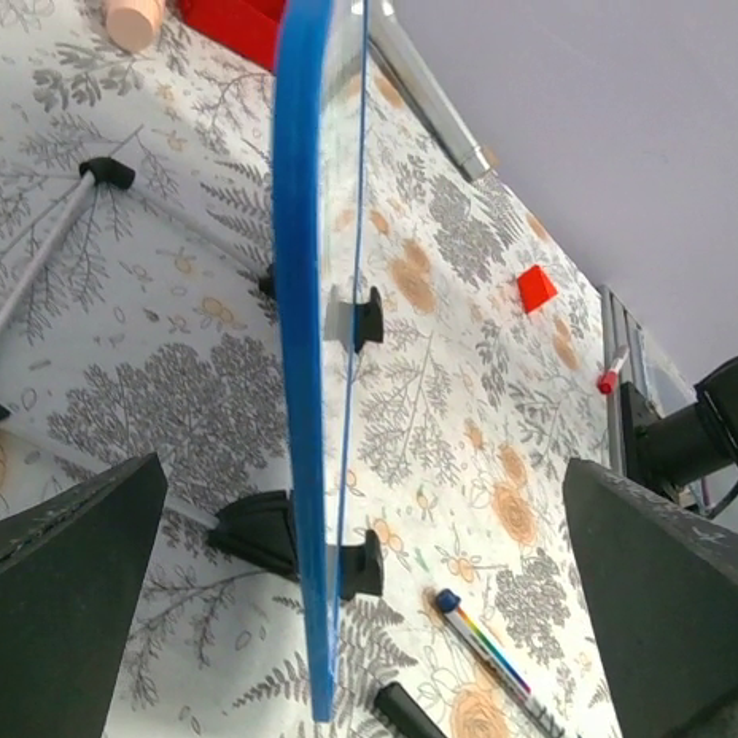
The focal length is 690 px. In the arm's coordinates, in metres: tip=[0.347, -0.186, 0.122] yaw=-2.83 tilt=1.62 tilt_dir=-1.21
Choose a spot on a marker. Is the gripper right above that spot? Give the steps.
Marker: at (476, 637)
Where the gripper would land: (116, 640)
Error right in the picture ≈ 0.169 m
Error up in the picture ≈ 0.051 m
Picture right, in the arm's axes = (cos(yaw), sin(yaw)) = (cos(-2.83), sin(-2.83)) = (-0.952, -0.307)
Picture up, in the arm's axes = (-sin(yaw), cos(yaw)) = (0.307, -0.952)
Move = error right × picture right + error up × picture up = 0.169 × (-0.952, -0.307) + 0.051 × (0.307, -0.952) = (-0.145, -0.100) m
Target = tip + move = (0.347, -0.186) + (-0.145, -0.100) = (0.202, -0.286) m
Distance to move = √((-0.145)² + (-0.100)²) = 0.176 m
Lined up (within 0.02 m)? 0.176 ≥ 0.02, so no
